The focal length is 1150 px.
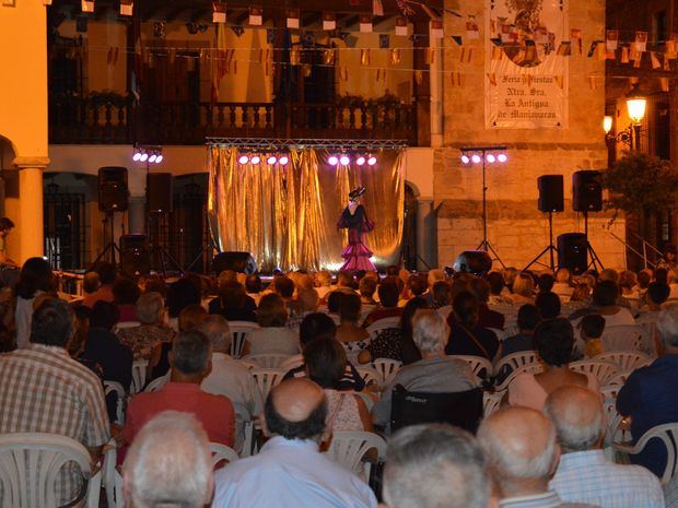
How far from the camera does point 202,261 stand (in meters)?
22.4

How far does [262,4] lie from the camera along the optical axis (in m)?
20.7

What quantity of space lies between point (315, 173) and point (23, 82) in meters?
7.64

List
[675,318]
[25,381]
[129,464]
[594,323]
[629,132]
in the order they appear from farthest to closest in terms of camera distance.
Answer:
[629,132] > [594,323] > [675,318] > [25,381] > [129,464]

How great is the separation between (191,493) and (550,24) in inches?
800

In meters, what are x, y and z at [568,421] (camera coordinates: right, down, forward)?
(0.76, 0.55, 3.80)

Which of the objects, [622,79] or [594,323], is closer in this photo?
[594,323]

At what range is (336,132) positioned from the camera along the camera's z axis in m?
21.4

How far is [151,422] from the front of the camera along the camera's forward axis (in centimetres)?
296

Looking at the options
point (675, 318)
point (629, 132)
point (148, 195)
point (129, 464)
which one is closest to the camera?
point (129, 464)

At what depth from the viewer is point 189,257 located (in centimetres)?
2269

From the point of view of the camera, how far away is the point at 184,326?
6.97 m

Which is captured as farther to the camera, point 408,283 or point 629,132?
point 629,132

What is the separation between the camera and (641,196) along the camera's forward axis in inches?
858

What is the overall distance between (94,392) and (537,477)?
2330mm

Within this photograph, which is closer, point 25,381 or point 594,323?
point 25,381

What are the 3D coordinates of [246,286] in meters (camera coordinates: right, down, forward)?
(-1.09, 0.39, 13.47)

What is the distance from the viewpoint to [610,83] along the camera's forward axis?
29.4 m

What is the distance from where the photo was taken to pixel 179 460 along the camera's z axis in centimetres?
280

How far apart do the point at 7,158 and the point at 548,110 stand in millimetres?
10409

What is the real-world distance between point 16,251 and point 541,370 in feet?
35.6

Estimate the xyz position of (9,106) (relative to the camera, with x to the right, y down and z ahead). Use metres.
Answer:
(-4.06, -1.82, 14.12)

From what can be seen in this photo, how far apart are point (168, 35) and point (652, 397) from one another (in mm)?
18519
